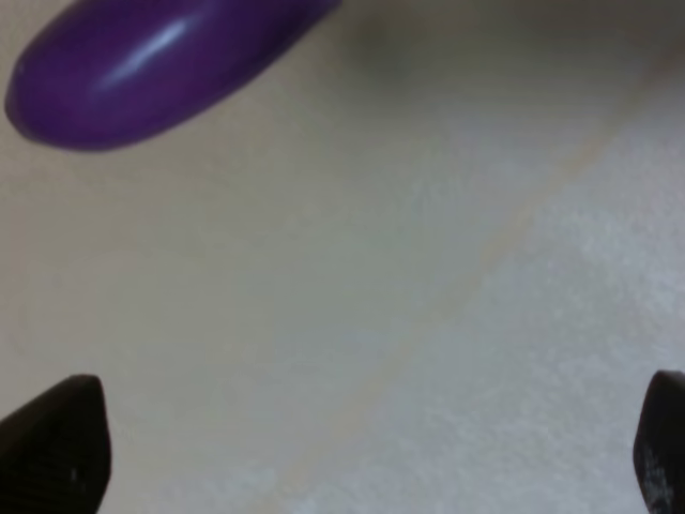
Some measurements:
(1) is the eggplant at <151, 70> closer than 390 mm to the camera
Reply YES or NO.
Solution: YES
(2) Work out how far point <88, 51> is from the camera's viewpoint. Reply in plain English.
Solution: Estimated at 167 mm.
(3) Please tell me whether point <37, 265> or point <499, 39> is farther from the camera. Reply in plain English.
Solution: Point <37, 265> is further away.
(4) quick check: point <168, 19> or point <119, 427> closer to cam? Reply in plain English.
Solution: Point <168, 19> sits closer.
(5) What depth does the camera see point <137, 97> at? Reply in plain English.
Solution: Close to 172 mm.
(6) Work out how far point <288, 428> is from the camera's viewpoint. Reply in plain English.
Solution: That's 271 mm.
